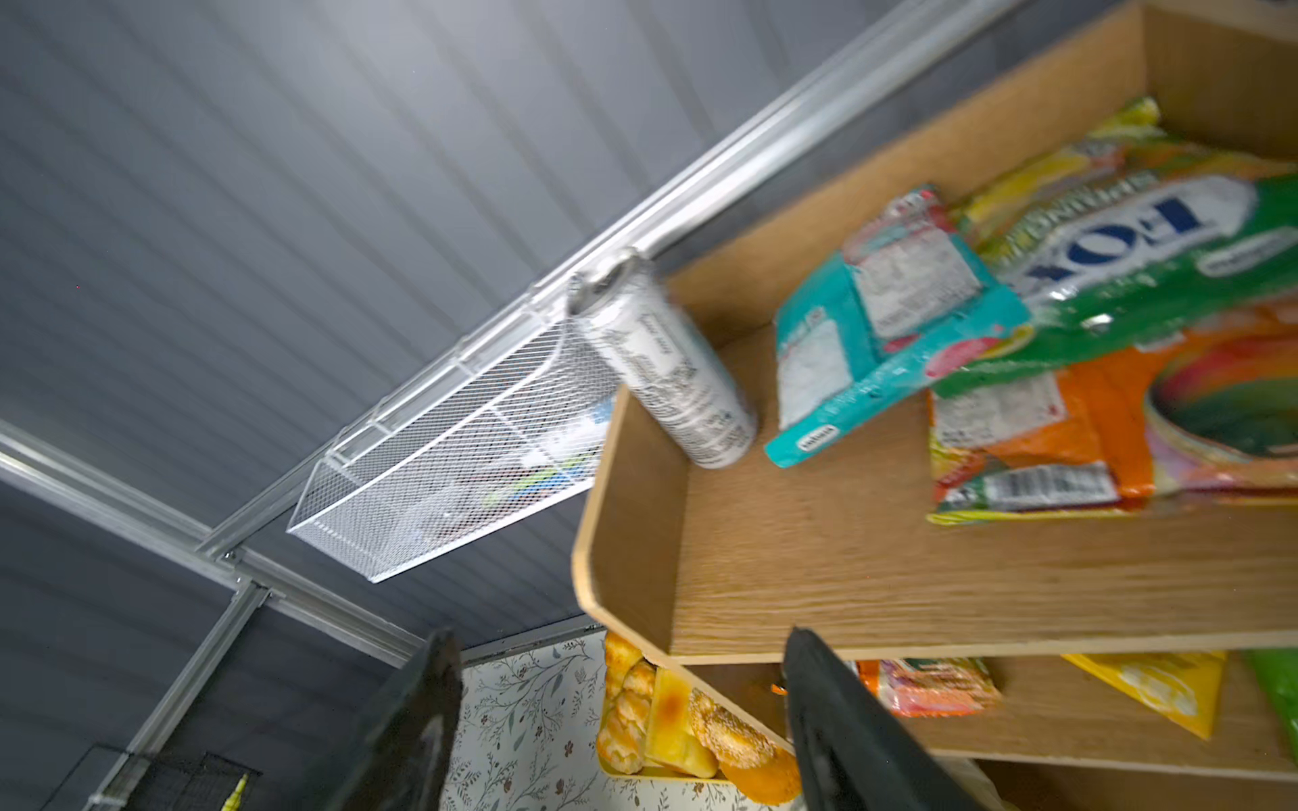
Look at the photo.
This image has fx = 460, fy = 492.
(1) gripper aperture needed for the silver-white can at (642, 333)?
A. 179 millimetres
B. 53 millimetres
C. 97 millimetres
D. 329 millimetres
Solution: B. 53 millimetres
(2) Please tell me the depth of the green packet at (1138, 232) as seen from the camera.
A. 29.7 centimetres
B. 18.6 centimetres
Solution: B. 18.6 centimetres
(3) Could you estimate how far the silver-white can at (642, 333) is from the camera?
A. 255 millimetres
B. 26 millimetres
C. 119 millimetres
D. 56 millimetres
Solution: A. 255 millimetres
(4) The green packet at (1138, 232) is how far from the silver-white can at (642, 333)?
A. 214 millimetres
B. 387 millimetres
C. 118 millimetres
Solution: A. 214 millimetres
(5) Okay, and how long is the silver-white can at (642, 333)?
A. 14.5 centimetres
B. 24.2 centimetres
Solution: A. 14.5 centimetres
